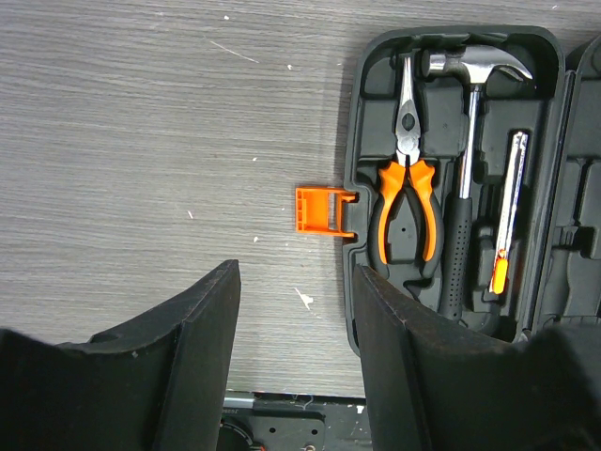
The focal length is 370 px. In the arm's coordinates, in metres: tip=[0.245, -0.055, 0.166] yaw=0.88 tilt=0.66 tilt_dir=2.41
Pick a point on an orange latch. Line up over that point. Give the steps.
Orange latch: pixel (314, 220)
Where the gripper would land: (291, 205)
Gap right in the image: about 0.018 m
Gap up in the image: about -0.011 m
Image right, in the arm's axes = (cos(yaw), sin(yaw)) = (cos(0.88), sin(0.88)) = (0.637, 0.771)
Image up, in the arm's axes = (-sin(yaw), cos(yaw)) = (-0.771, 0.637)
Move = gap right * image right + gap up * image up = 0.018 * (0.637, 0.771) + (-0.011) * (-0.771, 0.637) = (0.020, 0.007) m
Goal = tip + move = (0.245, -0.055) + (0.020, 0.007) = (0.265, -0.048) m
Distance to move = sqrt(0.020^2 + 0.007^2) = 0.021 m
Lined up already (within 0.02 m)? 0.021 >= 0.02, so no
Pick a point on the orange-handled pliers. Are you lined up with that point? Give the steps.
Orange-handled pliers: pixel (408, 131)
Where the gripper would land: (291, 205)
Gap right in the image: about 0.082 m
Gap up in the image: about 0.059 m
Image right, in the arm's axes = (cos(yaw), sin(yaw)) = (cos(0.88), sin(0.88)) = (0.637, 0.771)
Image up, in the arm's axes = (-sin(yaw), cos(yaw)) = (-0.771, 0.637)
Move = gap right * image right + gap up * image up = 0.082 * (0.637, 0.771) + 0.059 * (-0.771, 0.637) = (0.007, 0.101) m
Goal = tip + move = (0.245, -0.055) + (0.007, 0.101) = (0.252, 0.046) m
Distance to move = sqrt(0.007^2 + 0.101^2) = 0.101 m
Lined up (within 0.02 m)? 0.101 >= 0.02, so no
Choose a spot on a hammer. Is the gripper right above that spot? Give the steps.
Hammer: pixel (472, 63)
Where the gripper would land: (291, 205)
Gap right in the image: about 0.124 m
Gap up in the image: about 0.105 m
Image right, in the arm's axes = (cos(yaw), sin(yaw)) = (cos(0.88), sin(0.88)) = (0.637, 0.771)
Image up, in the arm's axes = (-sin(yaw), cos(yaw)) = (-0.771, 0.637)
Move = gap right * image right + gap up * image up = 0.124 * (0.637, 0.771) + 0.105 * (-0.771, 0.637) = (-0.002, 0.162) m
Goal = tip + move = (0.245, -0.055) + (-0.002, 0.162) = (0.243, 0.107) m
Distance to move = sqrt((-0.002)^2 + 0.162^2) = 0.162 m
Lined up (within 0.02 m)? 0.162 >= 0.02, so no
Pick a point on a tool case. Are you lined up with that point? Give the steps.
Tool case: pixel (554, 272)
Where the gripper would land: (291, 205)
Gap right in the image: about 0.208 m
Gap up in the image: about -0.047 m
Image right, in the arm's axes = (cos(yaw), sin(yaw)) = (cos(0.88), sin(0.88)) = (0.637, 0.771)
Image up, in the arm's axes = (-sin(yaw), cos(yaw)) = (-0.771, 0.637)
Move = gap right * image right + gap up * image up = 0.208 * (0.637, 0.771) + (-0.047) * (-0.771, 0.637) = (0.169, 0.130) m
Goal = tip + move = (0.245, -0.055) + (0.169, 0.130) = (0.414, 0.075) m
Distance to move = sqrt(0.169^2 + 0.130^2) = 0.213 m
Lined up (within 0.02 m)? 0.213 >= 0.02, so no
